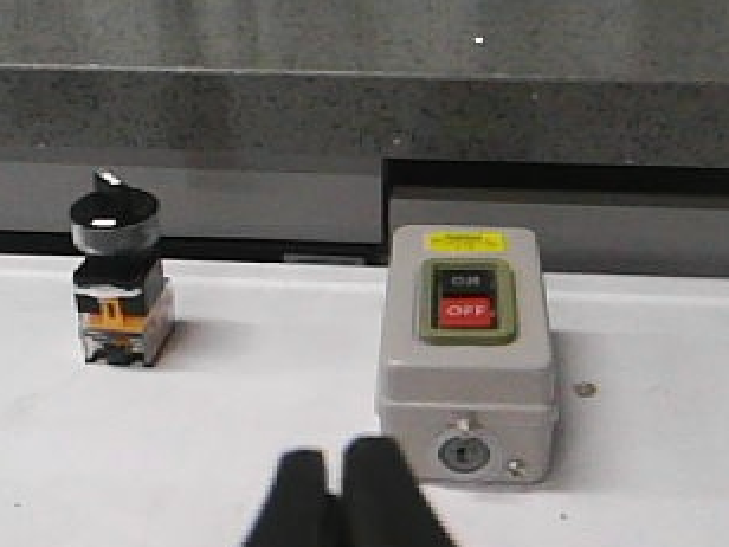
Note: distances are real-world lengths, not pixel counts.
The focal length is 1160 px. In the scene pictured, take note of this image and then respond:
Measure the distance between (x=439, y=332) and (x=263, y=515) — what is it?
0.967 feet

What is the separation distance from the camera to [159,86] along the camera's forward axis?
19.55 inches

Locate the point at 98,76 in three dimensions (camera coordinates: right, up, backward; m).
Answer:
(-0.115, 0.085, -0.497)

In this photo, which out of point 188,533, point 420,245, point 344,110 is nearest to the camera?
point 188,533

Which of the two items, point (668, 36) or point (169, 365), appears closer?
point (169, 365)

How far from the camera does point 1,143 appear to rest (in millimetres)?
516

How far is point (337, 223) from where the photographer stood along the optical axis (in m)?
0.542

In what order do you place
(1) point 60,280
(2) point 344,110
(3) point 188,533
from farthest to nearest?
(1) point 60,280 > (2) point 344,110 > (3) point 188,533

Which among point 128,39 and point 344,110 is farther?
point 128,39

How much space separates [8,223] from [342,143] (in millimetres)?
171

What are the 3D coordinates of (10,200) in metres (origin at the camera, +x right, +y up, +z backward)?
(-0.167, 0.035, -0.545)

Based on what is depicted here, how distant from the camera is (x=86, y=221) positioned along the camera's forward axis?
0.439m

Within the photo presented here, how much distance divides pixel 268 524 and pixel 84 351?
0.388 m

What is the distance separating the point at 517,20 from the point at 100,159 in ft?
0.681

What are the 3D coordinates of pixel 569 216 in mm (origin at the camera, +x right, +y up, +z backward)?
(92, 26, -526)

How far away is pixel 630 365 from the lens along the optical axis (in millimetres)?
466

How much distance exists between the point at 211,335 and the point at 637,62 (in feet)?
0.701

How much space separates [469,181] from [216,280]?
0.123 m

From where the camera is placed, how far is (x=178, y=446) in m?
0.423

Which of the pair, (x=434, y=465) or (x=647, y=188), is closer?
(x=434, y=465)

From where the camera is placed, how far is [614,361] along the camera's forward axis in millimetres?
468

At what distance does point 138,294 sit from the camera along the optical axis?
1.466 feet

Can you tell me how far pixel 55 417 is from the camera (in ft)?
1.434
